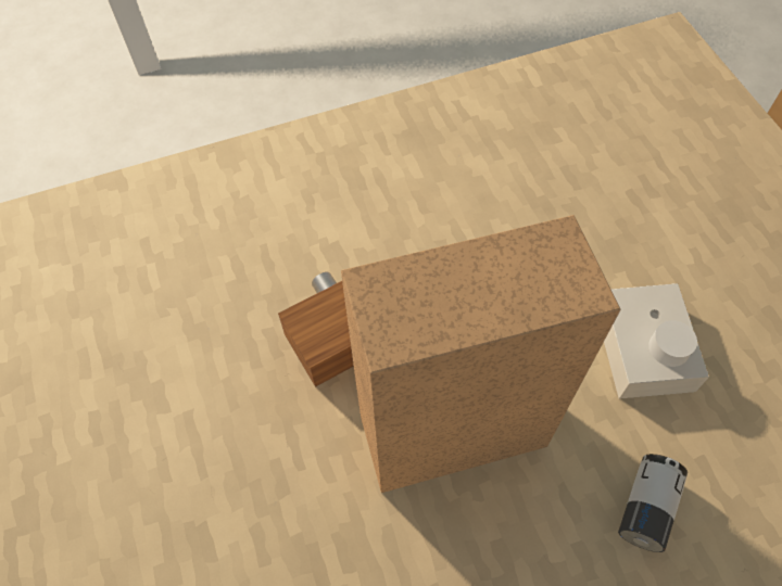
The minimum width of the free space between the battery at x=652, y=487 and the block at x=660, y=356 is 5 centimeters.
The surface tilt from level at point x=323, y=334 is 0 degrees.
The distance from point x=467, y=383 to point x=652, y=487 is 20 centimeters.
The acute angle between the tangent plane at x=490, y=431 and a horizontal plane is 90 degrees.
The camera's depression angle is 60 degrees.
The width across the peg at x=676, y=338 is 3 centimeters.
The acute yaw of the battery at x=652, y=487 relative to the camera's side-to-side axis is 64 degrees.
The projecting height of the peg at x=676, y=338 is 2 centimeters.
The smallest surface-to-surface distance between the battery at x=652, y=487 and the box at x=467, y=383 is 7 centimeters.
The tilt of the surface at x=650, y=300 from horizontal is 0 degrees.
